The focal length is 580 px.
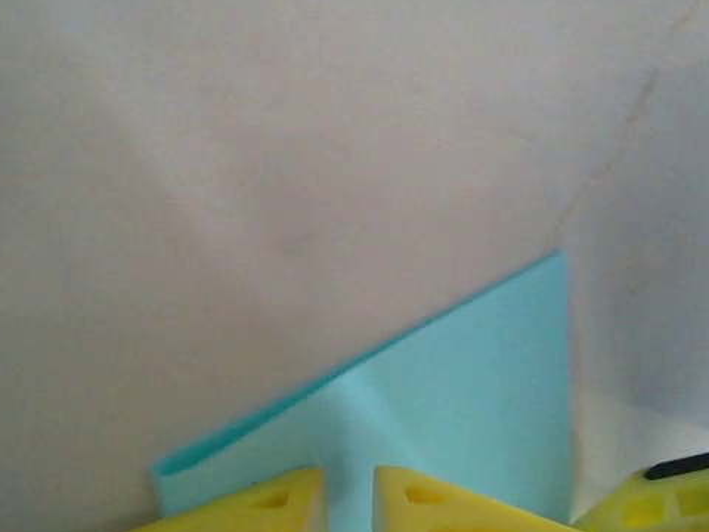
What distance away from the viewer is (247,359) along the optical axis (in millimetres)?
81

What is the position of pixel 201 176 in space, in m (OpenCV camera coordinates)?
(-0.019, -0.011, 0.073)

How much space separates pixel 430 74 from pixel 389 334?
44mm

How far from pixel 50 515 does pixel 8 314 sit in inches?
0.99

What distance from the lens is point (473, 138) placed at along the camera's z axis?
0.11 meters

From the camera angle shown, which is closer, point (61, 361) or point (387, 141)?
point (61, 361)

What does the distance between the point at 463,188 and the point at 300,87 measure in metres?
0.04

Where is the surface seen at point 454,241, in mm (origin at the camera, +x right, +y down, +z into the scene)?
(18, -4, 106)

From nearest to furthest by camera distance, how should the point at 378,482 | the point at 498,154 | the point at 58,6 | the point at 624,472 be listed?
the point at 58,6 < the point at 378,482 < the point at 498,154 < the point at 624,472

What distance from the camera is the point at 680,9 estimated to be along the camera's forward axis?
14.9 centimetres

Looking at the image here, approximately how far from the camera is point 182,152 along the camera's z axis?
71mm

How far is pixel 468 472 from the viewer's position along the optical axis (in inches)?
4.73

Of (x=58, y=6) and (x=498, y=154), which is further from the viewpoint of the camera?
(x=498, y=154)

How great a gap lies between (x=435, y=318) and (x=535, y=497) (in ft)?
0.21

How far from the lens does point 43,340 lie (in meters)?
0.06

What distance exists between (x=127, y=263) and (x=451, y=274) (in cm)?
5.9

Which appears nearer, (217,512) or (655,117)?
(217,512)

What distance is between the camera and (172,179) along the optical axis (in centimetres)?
7.1

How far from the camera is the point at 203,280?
75 millimetres

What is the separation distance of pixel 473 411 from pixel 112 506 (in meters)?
0.07

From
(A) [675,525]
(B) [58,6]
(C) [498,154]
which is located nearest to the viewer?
(B) [58,6]

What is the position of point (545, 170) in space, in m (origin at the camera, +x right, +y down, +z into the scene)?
(0.039, -0.020, 0.122)

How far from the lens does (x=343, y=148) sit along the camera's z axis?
87 millimetres
